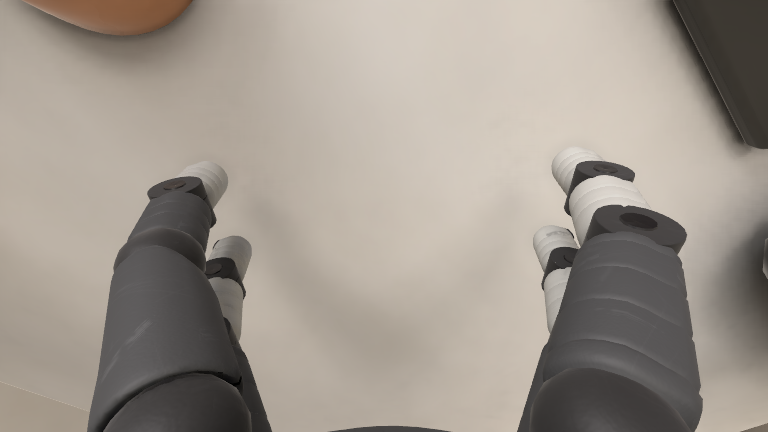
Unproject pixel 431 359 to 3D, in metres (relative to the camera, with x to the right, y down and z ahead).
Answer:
(0.041, 0.123, 0.265)

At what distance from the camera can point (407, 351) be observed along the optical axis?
0.851ft

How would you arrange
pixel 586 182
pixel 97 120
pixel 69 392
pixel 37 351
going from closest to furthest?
1. pixel 586 182
2. pixel 97 120
3. pixel 37 351
4. pixel 69 392

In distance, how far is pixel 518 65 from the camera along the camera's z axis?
145 millimetres

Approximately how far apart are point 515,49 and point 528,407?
0.142 metres

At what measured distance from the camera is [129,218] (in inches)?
7.60

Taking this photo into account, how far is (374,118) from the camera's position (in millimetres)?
159

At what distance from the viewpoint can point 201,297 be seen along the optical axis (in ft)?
0.201

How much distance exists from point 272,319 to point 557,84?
24.1 centimetres

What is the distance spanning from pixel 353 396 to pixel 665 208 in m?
0.288

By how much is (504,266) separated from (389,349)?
11.9 centimetres

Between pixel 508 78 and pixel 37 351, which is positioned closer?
pixel 508 78

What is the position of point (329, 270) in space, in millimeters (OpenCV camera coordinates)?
(-38, 38, 214)

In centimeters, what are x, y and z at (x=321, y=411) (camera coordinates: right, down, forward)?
(-6.3, 19.7, 31.2)

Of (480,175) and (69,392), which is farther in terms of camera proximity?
(69,392)

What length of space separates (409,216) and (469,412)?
241mm

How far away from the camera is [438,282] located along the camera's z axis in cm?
21.8

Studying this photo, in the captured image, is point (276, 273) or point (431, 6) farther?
point (276, 273)

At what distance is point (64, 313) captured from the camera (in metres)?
0.240

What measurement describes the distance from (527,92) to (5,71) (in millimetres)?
253

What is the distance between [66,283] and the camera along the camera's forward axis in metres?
0.223

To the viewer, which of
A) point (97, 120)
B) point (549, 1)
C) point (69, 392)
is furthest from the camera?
point (69, 392)

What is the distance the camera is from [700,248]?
0.656ft
